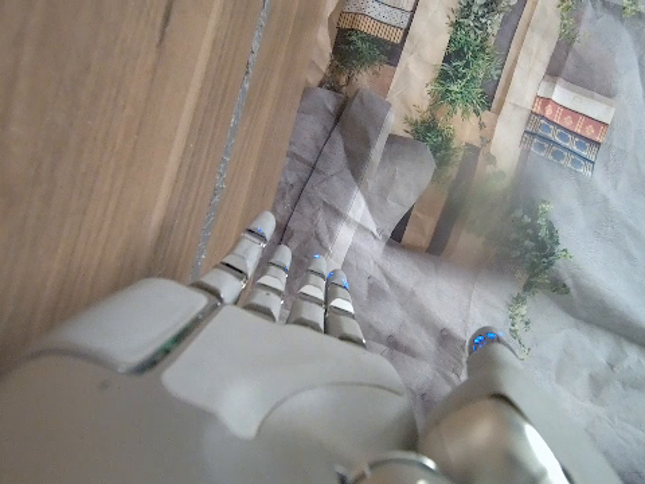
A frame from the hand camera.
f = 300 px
How distant is the grey sheet @ (x=622, y=269) from the wooden table @ (x=55, y=148)? (Unit: millimeters)
762 millimetres.
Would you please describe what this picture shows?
A pale robotic hand with blue-tipped fingers reaches over a brown wood-grain surface and a sheet printed with plants and books.
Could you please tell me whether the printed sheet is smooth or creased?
The printed sheet is creased and wrinkled.
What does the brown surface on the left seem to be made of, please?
It seems to be made of wood or a wood-look material.
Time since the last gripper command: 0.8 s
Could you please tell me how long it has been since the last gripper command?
0.8 s
